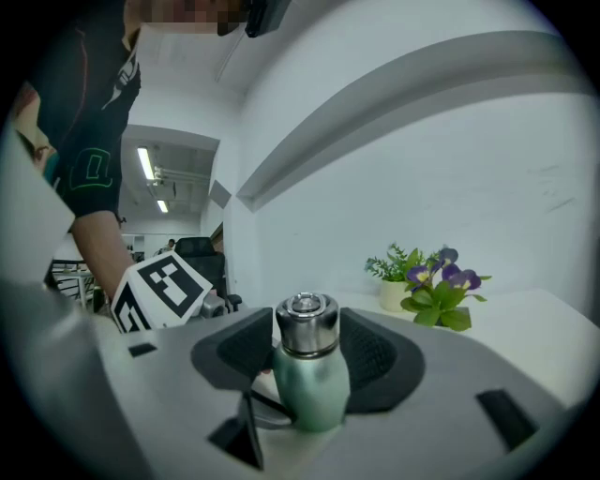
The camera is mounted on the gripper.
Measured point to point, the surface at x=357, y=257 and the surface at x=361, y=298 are 15 cm apart.
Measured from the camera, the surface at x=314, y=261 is 68 cm away.
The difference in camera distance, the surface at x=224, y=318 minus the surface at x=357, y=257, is -44 cm.
